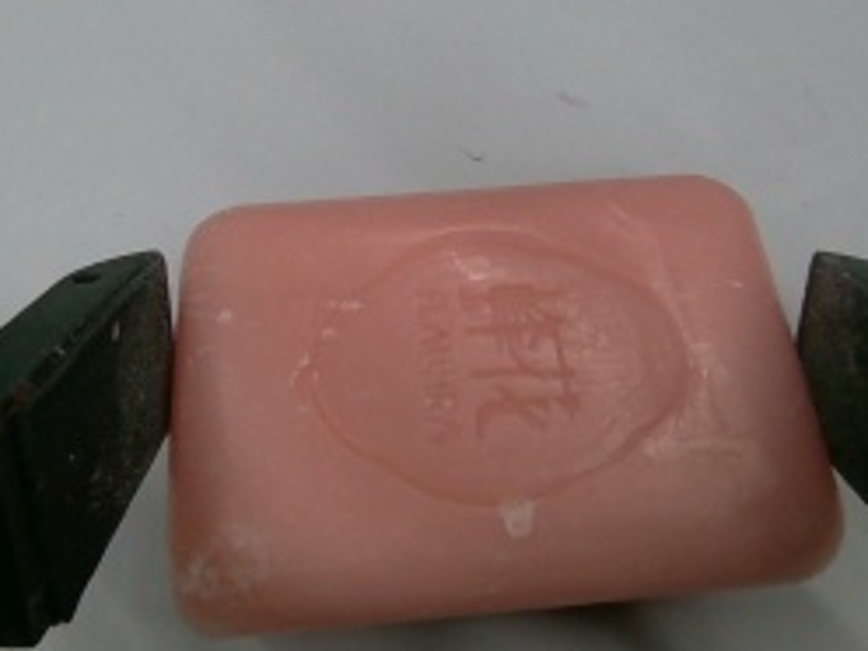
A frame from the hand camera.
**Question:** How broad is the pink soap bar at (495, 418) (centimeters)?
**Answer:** 4 cm

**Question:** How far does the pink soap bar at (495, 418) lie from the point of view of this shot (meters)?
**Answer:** Depth: 0.08 m.

